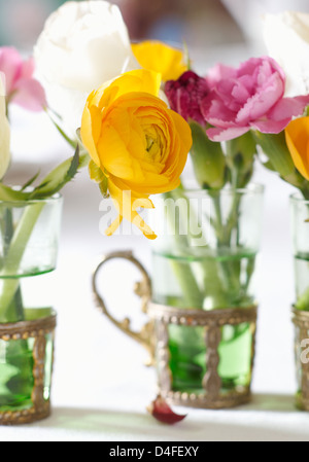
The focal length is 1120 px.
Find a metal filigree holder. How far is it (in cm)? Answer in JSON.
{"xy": [161, 341], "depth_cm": 51.5}
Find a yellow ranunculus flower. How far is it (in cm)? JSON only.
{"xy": [134, 142], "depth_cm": 41.6}
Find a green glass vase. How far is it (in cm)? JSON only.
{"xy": [211, 290], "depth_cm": 50.3}
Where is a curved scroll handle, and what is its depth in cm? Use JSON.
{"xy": [140, 292], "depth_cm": 53.6}
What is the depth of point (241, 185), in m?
0.508
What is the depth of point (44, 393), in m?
0.483
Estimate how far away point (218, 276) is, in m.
0.500
